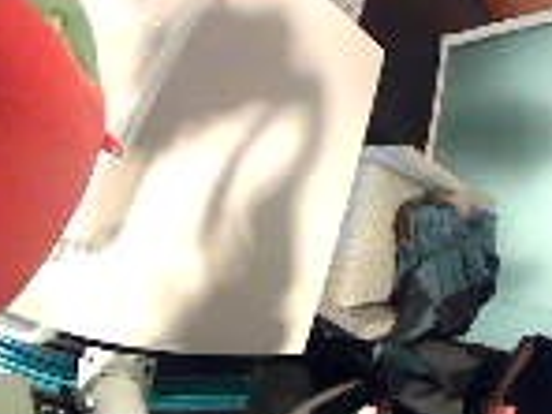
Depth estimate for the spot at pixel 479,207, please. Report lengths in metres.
about 1.245 metres
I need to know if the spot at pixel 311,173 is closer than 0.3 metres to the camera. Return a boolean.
false
